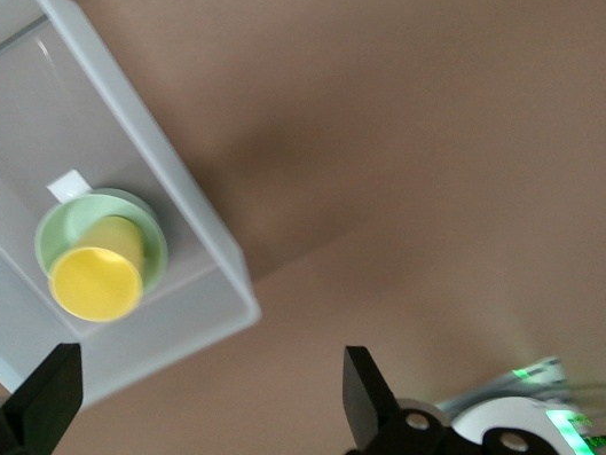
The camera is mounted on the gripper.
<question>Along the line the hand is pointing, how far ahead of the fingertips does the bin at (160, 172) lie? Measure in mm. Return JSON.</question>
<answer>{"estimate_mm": 177}</answer>
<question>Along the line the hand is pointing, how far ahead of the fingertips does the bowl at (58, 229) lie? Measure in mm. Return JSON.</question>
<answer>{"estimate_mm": 283}</answer>
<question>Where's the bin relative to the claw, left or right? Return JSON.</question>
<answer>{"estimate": "left"}</answer>
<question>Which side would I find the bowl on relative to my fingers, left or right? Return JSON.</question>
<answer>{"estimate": "left"}</answer>
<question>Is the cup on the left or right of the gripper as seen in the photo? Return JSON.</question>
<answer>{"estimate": "left"}</answer>
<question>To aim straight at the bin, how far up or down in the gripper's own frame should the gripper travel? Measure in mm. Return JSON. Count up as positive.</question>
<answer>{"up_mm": 56}</answer>
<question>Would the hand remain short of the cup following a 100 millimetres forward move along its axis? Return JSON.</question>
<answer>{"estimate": true}</answer>
